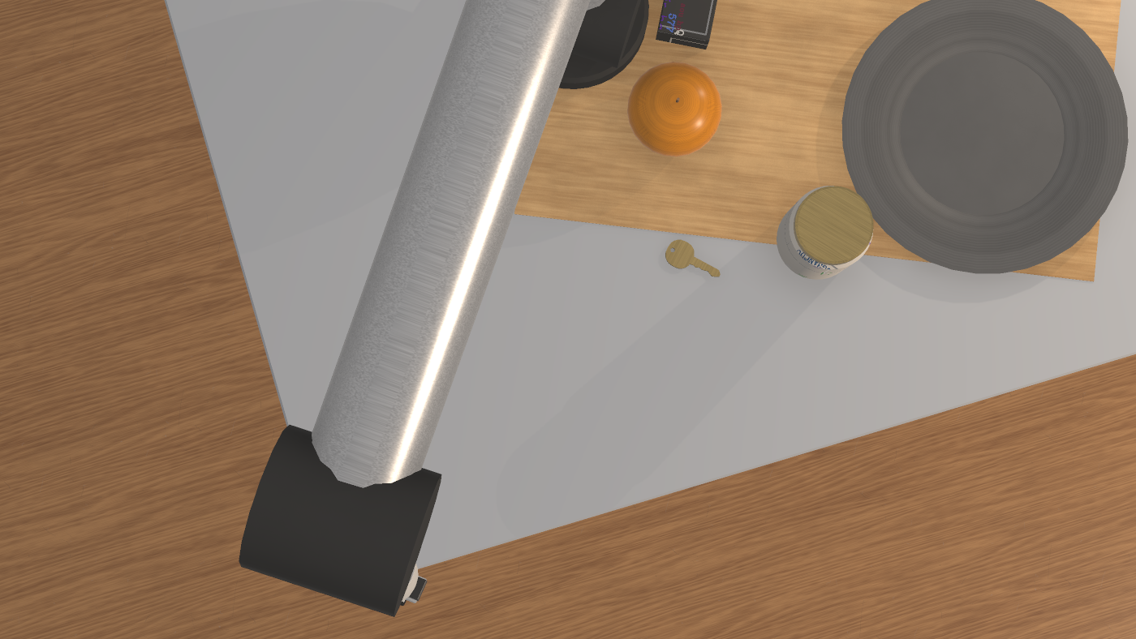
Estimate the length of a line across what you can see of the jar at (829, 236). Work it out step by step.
Real span ≈ 6.9 cm
Opposite edges: (796, 203), (855, 262)
Span in pixels = sqrt((855 - 796)^2 + (262 - 203)^2) = 83 px
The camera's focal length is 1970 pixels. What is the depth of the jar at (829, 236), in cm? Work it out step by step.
Depth = focal length * real span / span in pixels = 1970 * 6.9 / 83 = 163.8 cm
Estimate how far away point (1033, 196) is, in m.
1.747
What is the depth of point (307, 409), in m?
1.731
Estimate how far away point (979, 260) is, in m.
1.732
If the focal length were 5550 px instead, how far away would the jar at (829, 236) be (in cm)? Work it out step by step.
Depth = focal length * real span / span in pixels = 5550 * 6.9 / 83 = 461.4 cm
